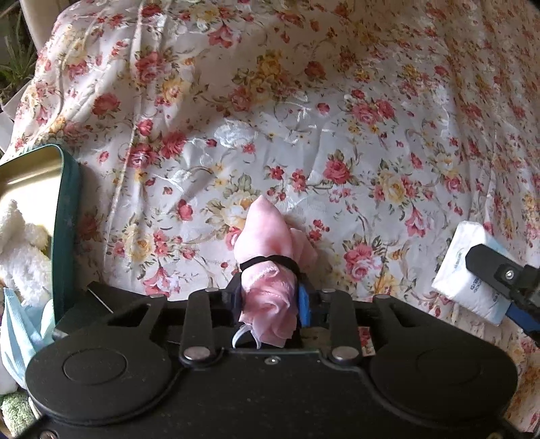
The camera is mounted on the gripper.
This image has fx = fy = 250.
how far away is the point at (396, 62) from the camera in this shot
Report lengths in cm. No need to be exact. 26 cm
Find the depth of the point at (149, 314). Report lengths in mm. 79 mm
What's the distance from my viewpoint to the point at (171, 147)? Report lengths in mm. 197 mm
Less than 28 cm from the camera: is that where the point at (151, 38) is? yes
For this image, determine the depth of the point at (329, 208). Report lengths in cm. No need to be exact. 19 cm
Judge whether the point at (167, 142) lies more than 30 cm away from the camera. no
